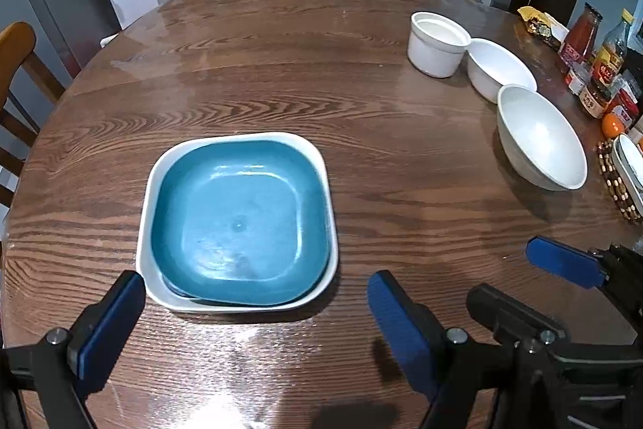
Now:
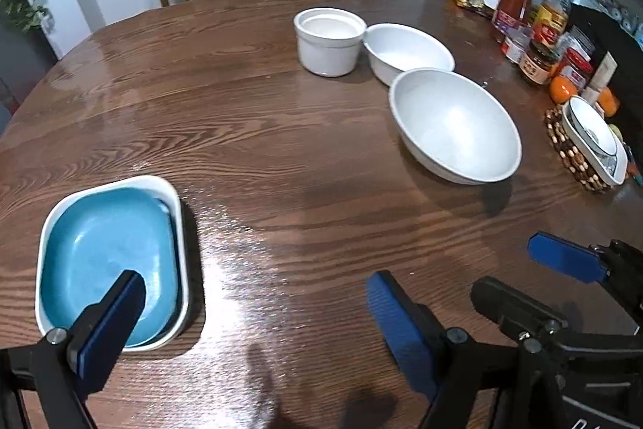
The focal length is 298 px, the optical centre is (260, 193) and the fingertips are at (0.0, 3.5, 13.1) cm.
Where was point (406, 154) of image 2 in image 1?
[500, 155]
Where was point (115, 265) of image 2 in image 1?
[242, 220]
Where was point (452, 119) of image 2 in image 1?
[537, 133]
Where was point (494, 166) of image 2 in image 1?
[567, 179]
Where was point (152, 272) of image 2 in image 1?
[291, 232]
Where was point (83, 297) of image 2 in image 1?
[200, 252]
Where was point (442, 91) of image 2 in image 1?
[532, 107]
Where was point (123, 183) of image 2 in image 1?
[257, 137]
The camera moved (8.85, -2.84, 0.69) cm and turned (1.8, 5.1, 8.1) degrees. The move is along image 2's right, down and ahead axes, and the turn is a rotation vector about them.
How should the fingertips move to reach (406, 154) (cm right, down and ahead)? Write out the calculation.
In image 1: (500, 155)
Lens distortion: too large to triangulate
Estimated depth ≈ 26.4 cm
Right of the camera ≈ 14.2 cm
Down from the camera ≈ -3.8 cm
From the fingertips = (right, down, depth) − fingertips = (14.2, -3.8, 26.4) − (0.0, 3.5, 13.1) = (14.2, -7.3, 13.3) cm
Between the fingers? no
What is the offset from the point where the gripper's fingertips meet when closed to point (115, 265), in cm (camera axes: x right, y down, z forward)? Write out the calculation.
In image 1: (242, 220)
Lens distortion: too large to triangulate
Estimated depth ≈ 21.7 cm
Right of the camera ≈ -11.8 cm
Down from the camera ≈ 5.9 cm
From the fingertips = (right, down, depth) − fingertips = (-11.8, 5.9, 21.7) − (0.0, 3.5, 13.1) = (-11.8, 2.4, 8.6) cm
Between the fingers? no
